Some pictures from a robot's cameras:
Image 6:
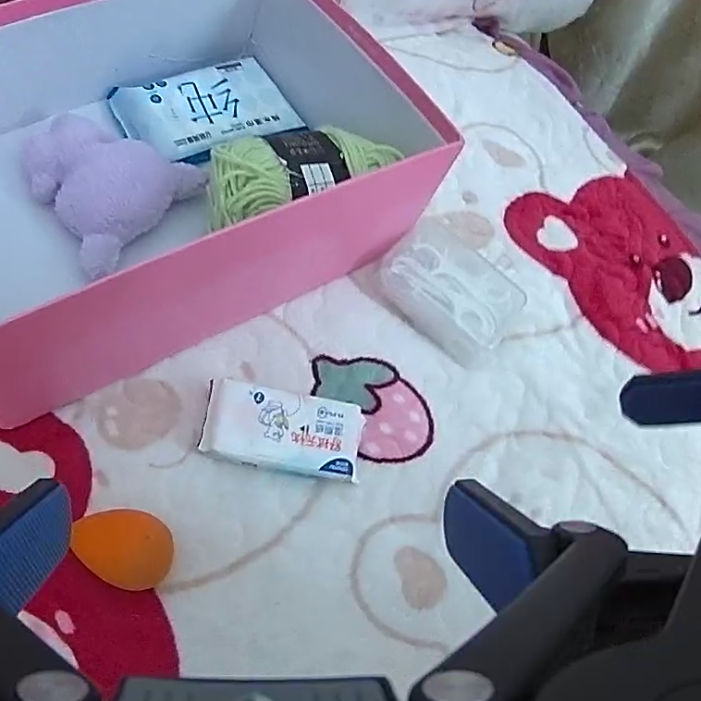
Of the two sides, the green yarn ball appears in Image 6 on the left.
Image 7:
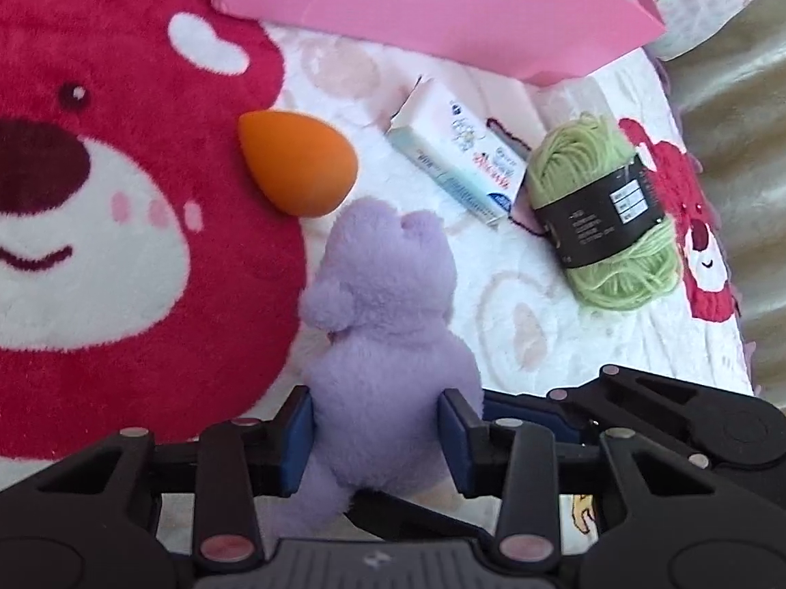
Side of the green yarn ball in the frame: right.
